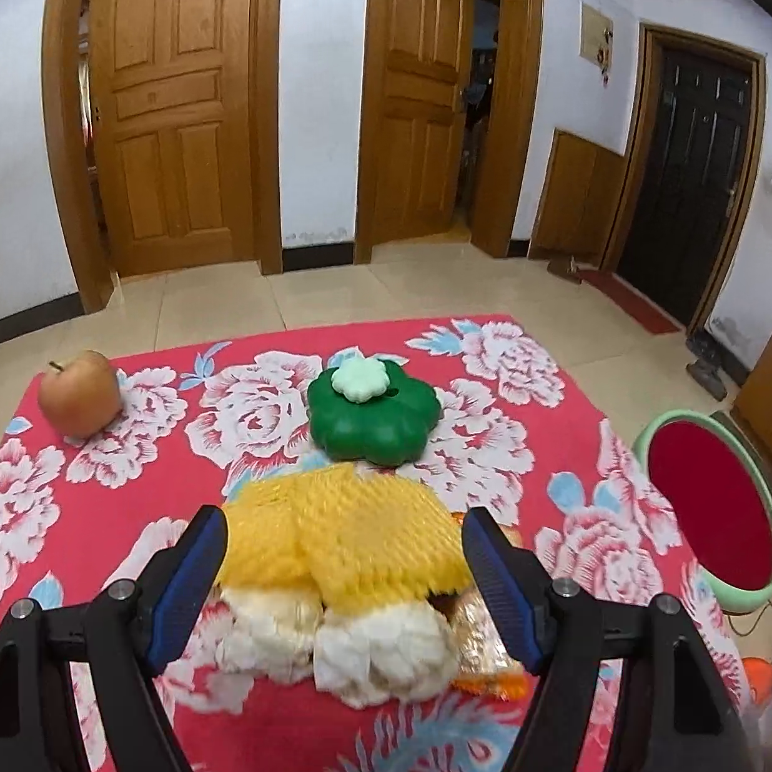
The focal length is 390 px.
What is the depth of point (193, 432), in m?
0.271
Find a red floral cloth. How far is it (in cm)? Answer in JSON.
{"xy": [66, 519], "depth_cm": 20.5}
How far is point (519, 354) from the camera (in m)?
0.362
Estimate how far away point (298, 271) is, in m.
1.750
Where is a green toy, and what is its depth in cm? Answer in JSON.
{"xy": [385, 429], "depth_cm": 24.6}
